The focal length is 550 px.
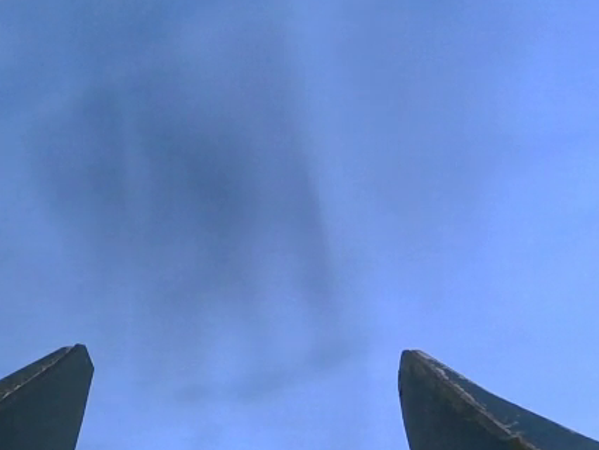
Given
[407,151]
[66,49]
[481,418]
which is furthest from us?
[407,151]

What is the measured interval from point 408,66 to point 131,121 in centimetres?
9.7

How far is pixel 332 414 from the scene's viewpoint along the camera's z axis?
0.218m

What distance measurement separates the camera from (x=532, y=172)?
0.687 feet

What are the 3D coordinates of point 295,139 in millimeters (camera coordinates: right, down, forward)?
(-1, -29, 195)

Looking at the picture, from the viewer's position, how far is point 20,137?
18.2 centimetres

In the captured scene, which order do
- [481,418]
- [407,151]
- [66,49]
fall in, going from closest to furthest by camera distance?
[481,418]
[66,49]
[407,151]

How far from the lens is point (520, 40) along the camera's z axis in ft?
0.655

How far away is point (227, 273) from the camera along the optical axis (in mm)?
201

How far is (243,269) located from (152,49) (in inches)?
3.20

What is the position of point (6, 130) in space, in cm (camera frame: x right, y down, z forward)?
(-9.8, -3.2, 18.2)

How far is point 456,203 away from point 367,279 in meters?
0.043

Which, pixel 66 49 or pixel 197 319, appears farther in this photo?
pixel 197 319

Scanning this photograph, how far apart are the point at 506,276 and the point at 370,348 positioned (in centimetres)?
6.0

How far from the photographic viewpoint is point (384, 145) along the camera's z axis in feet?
0.656

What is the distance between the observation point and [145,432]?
0.208 meters

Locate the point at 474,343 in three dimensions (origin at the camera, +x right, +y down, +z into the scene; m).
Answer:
(0.070, 0.048, 0.219)

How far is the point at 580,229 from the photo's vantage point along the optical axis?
216 millimetres

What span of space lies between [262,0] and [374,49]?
4.1cm

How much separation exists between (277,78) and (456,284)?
0.102 m

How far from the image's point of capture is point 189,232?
19.6cm

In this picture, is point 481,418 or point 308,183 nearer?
point 481,418

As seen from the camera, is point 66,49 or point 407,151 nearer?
point 66,49
